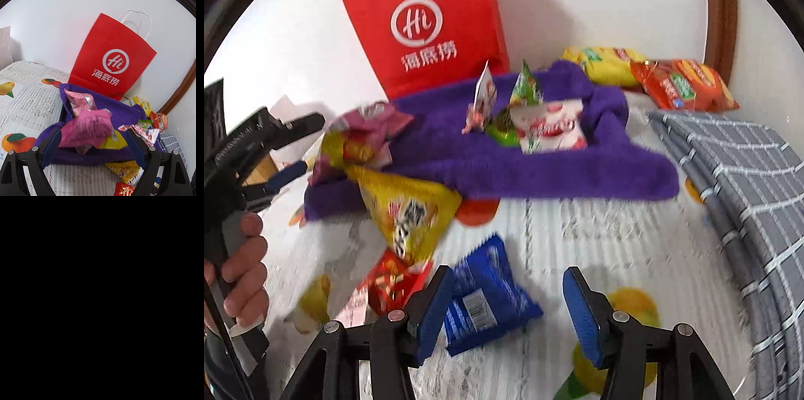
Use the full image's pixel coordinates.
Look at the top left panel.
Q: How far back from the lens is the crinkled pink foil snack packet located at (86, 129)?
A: 12.2 centimeters
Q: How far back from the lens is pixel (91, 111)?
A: 14.7 centimeters
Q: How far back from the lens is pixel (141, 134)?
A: 21.6 centimeters
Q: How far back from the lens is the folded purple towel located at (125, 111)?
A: 34.5 centimeters
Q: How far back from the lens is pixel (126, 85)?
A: 33.3 centimeters
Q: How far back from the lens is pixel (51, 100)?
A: 22.7 centimeters
